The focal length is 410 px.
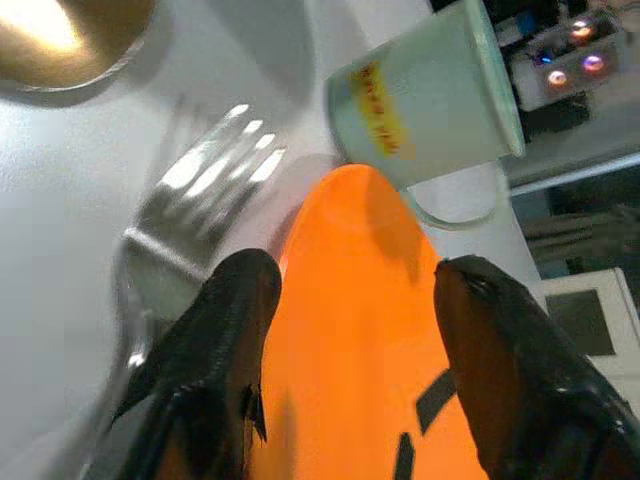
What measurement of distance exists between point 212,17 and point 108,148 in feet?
0.278

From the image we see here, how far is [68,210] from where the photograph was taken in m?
0.103

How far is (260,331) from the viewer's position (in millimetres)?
84

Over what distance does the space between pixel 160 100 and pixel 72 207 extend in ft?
0.160

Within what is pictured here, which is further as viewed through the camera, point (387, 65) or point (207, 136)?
point (387, 65)

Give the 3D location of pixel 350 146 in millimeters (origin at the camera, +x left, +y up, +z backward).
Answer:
(-15, 51, -222)

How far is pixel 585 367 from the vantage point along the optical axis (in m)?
0.062

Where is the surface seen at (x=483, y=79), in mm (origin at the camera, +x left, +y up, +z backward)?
(-69, 69, -174)

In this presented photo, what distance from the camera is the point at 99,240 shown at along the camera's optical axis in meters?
0.107

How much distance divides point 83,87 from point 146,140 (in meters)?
0.021

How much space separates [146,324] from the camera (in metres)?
0.112

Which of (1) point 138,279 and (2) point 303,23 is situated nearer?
(1) point 138,279

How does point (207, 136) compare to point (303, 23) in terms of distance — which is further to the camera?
point (303, 23)

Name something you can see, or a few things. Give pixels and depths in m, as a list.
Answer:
- fork (191, 205): 0.133 m

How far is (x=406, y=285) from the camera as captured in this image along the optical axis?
0.753 feet

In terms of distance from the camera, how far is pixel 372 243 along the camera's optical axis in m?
0.213

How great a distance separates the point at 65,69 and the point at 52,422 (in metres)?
0.089

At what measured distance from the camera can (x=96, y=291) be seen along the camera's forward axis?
0.341 ft
